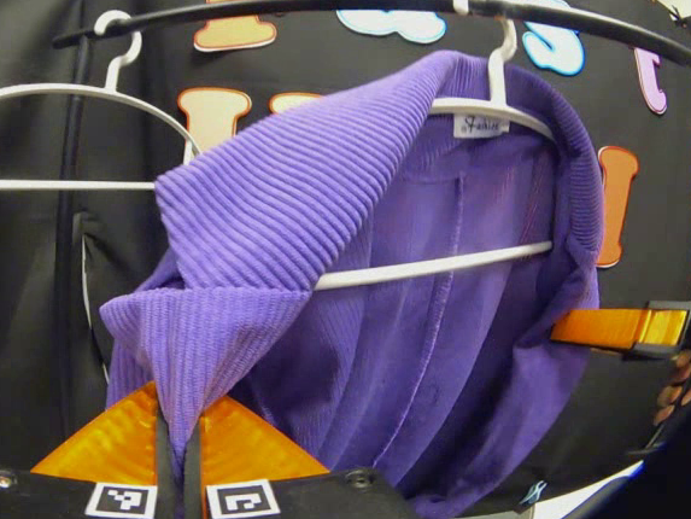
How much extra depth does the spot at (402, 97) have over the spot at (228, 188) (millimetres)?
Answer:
about 31 millimeters
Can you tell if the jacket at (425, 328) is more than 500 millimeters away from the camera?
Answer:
no
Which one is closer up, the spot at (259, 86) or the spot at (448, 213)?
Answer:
the spot at (448, 213)
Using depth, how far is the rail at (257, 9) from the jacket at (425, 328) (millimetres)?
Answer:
about 276 millimeters
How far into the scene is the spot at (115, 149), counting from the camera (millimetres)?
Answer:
about 704 millimeters
